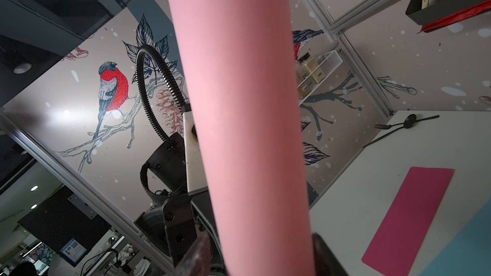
What would a ruler say the paper @ 391,252 is, lengthwise? Tell me briefly.
Looks like 29.4 cm.

